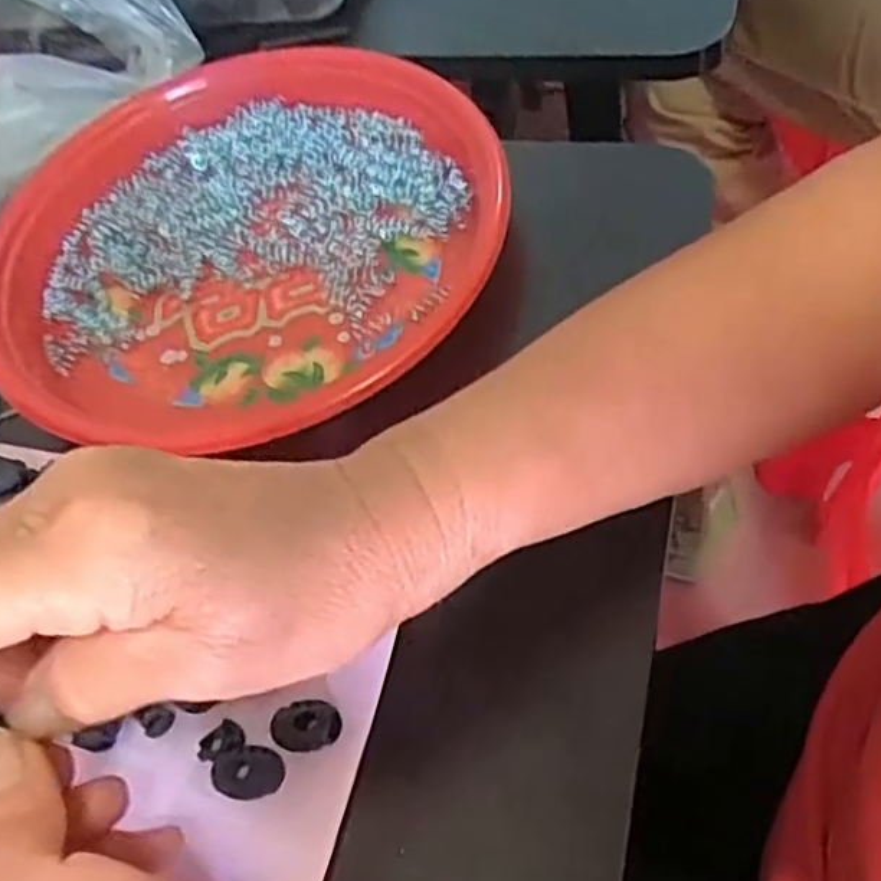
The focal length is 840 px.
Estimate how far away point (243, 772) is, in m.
0.28
